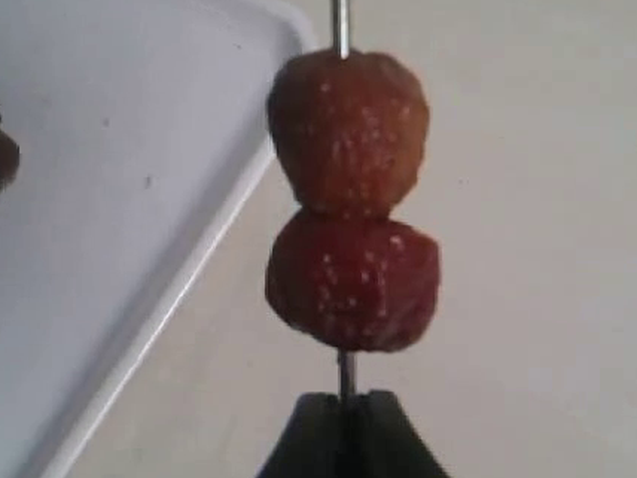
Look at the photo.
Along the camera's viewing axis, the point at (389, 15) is 281 millimeters out.
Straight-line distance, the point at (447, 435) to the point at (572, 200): 89 millimeters.
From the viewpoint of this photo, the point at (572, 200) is 246 millimeters away.
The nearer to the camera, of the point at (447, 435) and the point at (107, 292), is the point at (447, 435).
